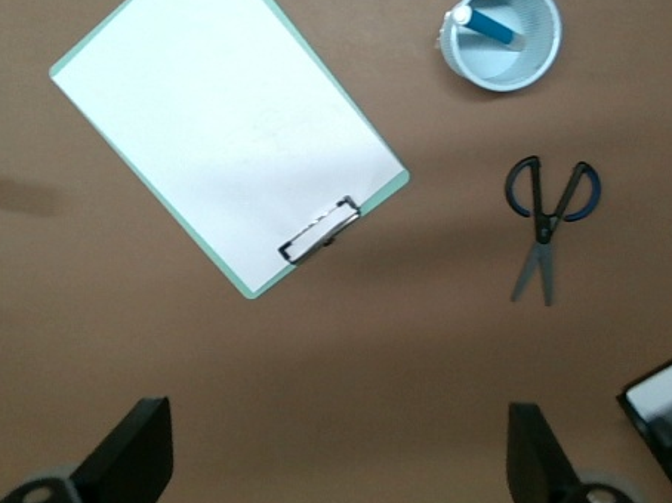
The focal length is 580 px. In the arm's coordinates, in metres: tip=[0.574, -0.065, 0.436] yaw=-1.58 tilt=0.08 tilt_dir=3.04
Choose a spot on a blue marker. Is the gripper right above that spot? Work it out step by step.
Blue marker: at (465, 17)
Where the gripper would land: (371, 182)
Offset right in the picture ~ 0.078 m
Offset up in the picture ~ 0.148 m
Picture right, in the arm's axes = (cos(yaw), sin(yaw)) = (cos(-1.58), sin(-1.58)) = (-0.009, -1.000)
Picture up, in the arm's axes = (-sin(yaw), cos(yaw)) = (1.000, -0.009)
Move = offset right * picture right + offset up * picture up = 0.078 * (-0.009, -1.000) + 0.148 * (1.000, -0.009) = (0.147, -0.079) m
Goal = tip + move = (0.574, -0.065) + (0.147, -0.079) = (0.721, -0.144) m
Length of the move = sqrt(0.147**2 + (-0.079)**2) = 0.167 m
Lined up (within 0.02 m)? 0.167 >= 0.02, so no
